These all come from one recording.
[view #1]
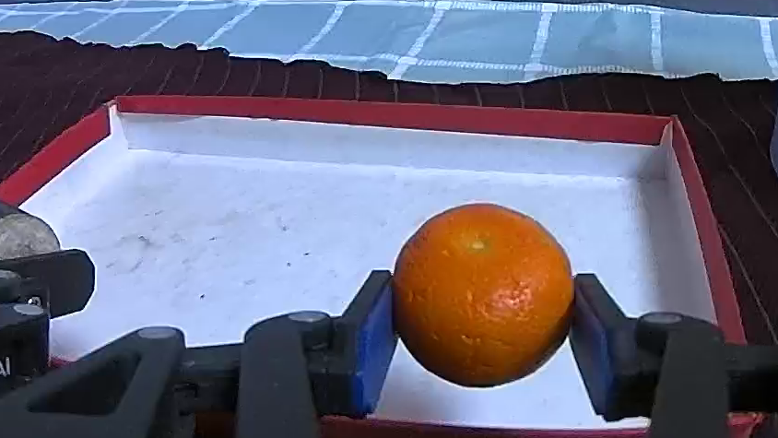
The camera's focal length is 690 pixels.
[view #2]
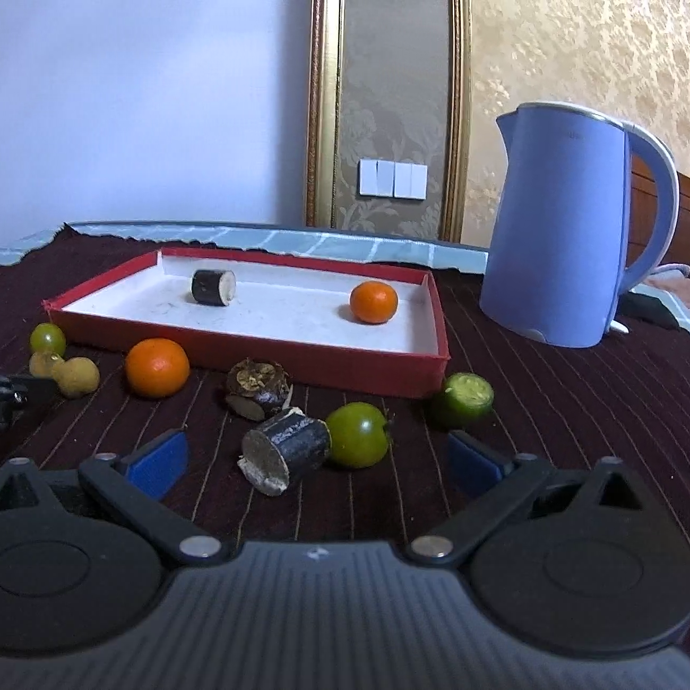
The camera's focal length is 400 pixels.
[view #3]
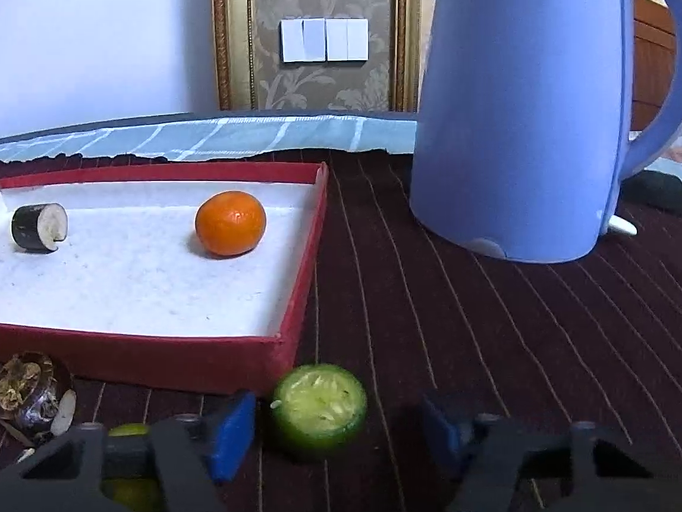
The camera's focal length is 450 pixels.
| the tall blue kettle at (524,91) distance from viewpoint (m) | 0.22 |
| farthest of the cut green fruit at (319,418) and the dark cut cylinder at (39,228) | dark cut cylinder |
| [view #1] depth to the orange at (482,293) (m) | 0.13 |
